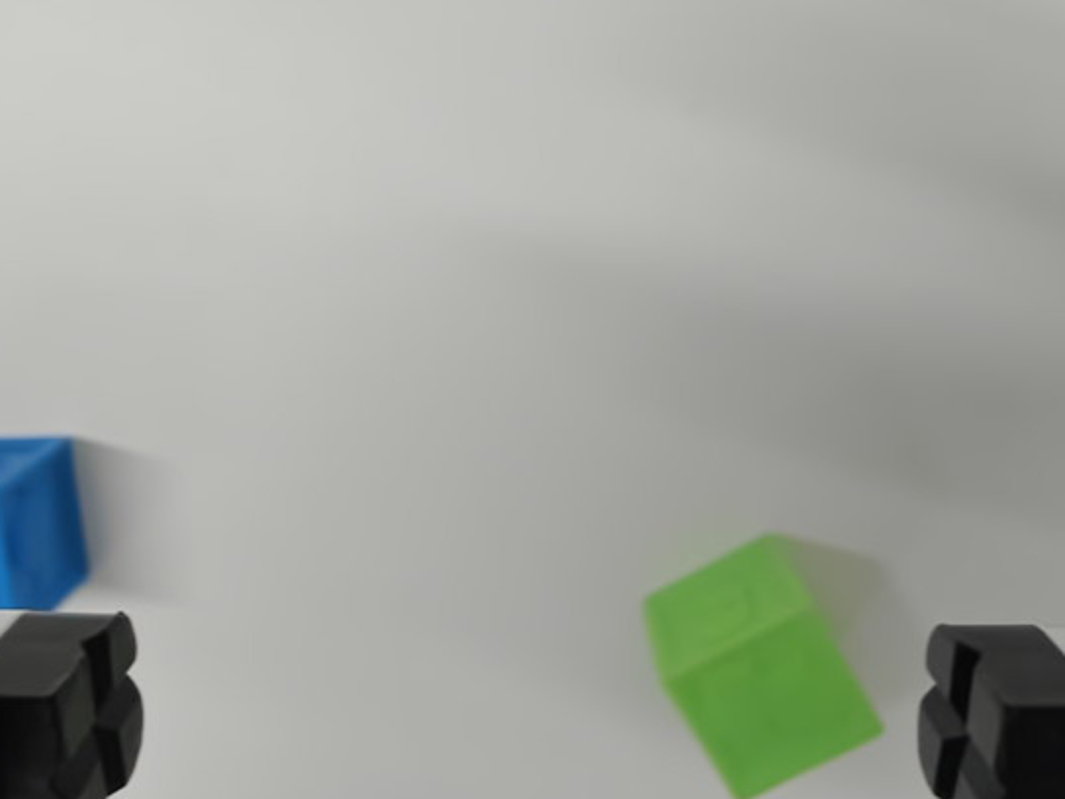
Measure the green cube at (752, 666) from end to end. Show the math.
Physical size ≈ 7.2 cm
Endpoints: (703, 568), (805, 769)
Size in pixels = sqrt((805 - 703)^2 + (769 - 568)^2) = 225 px
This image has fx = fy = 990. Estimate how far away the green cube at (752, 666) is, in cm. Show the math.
Depth = focal length * physical size / size in pixels = 990 * 7.2 / 225 = 31.7 cm
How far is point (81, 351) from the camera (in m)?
0.337
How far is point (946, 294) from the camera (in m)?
0.331
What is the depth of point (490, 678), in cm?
36.7
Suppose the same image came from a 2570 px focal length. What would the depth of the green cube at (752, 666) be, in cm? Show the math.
Depth = focal length * physical size / size in pixels = 2570 * 7.2 / 225 = 82.2 cm
